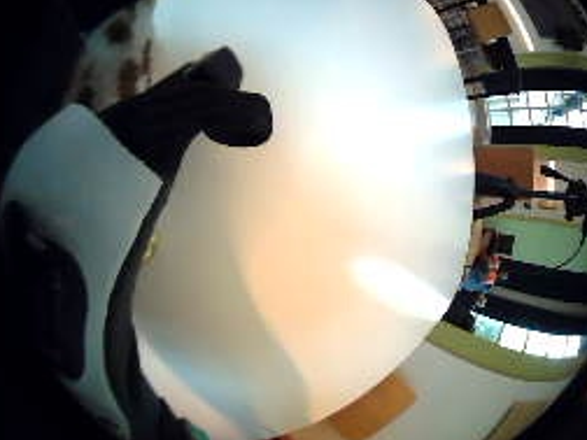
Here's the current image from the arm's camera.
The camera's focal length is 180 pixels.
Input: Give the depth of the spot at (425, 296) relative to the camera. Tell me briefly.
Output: Maybe 18.4 centimetres.
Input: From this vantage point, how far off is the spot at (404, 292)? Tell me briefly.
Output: 15.5 centimetres, roughly.
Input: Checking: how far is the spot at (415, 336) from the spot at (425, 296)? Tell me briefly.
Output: approx 10.1 centimetres
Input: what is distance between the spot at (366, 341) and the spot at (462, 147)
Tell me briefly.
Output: 26.3 centimetres
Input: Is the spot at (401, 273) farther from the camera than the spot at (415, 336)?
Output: No.
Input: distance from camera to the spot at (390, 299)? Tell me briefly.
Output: Its depth is about 14.7 centimetres.
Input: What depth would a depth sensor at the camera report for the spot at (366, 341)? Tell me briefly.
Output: Estimated at 14.1 centimetres.
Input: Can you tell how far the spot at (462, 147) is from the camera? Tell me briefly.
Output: It's 15.5 centimetres away.
